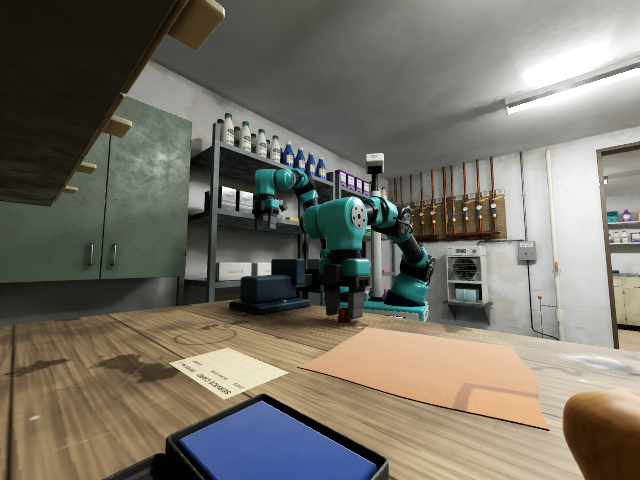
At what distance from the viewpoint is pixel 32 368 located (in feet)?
0.974

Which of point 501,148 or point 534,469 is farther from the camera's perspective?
point 501,148

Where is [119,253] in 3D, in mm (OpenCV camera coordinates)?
(-845, 57, 1112)

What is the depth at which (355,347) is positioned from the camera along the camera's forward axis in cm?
36.9

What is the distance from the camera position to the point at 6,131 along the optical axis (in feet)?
0.670

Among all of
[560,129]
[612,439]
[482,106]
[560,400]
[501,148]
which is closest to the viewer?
[612,439]

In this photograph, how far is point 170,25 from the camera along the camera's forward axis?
122 millimetres

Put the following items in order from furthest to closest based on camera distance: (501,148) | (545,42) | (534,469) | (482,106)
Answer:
(501,148) > (482,106) > (545,42) > (534,469)

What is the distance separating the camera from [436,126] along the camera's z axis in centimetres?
226.2

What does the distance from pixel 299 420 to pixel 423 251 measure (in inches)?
42.67

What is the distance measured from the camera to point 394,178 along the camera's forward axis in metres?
3.616

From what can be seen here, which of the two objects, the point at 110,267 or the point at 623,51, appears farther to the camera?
the point at 623,51

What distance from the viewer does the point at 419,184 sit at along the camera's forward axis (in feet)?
11.345

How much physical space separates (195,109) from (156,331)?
1692 mm

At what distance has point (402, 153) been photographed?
111.07 inches

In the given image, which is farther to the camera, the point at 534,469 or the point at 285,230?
the point at 285,230

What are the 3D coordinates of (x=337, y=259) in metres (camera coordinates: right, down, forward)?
(0.035, 0.038, 0.521)

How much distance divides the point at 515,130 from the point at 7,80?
9.909 ft

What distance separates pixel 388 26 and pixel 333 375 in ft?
5.295

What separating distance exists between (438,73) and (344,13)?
2.398 ft

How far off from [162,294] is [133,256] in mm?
442

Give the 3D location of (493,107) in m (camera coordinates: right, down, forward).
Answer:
(1.305, -0.996, 1.984)

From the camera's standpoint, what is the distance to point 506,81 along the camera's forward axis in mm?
1700
